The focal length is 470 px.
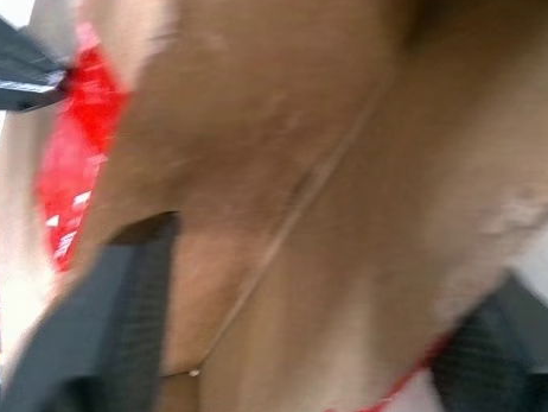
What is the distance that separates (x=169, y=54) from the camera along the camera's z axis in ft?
0.248

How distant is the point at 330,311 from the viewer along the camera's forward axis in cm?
9.2

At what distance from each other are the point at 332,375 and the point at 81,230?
0.195 feet

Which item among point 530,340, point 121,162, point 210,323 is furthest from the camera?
point 210,323

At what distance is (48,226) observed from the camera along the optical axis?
11.4cm

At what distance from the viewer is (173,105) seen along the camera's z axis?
3.35 inches

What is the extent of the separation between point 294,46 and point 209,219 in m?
0.046

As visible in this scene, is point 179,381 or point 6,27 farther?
point 179,381

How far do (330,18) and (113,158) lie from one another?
49mm

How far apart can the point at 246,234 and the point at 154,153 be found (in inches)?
1.42

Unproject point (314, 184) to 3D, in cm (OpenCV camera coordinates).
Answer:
(1.0, -0.5, 11.3)

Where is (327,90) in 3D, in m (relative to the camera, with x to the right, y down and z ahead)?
(0.011, -0.024, 0.096)

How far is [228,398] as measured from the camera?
0.420 ft

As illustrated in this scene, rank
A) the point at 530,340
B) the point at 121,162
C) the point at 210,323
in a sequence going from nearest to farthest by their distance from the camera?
the point at 530,340 → the point at 121,162 → the point at 210,323

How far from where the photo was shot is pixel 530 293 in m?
0.069

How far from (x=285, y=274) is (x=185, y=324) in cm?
3.7

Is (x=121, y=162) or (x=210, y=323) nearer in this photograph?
(x=121, y=162)

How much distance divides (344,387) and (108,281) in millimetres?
42

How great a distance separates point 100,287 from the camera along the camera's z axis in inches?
2.76

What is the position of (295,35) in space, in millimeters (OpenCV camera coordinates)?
(4, -31, 83)

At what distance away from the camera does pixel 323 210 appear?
0.109 m

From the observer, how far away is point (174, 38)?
0.074 metres

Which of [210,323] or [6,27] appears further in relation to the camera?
[210,323]
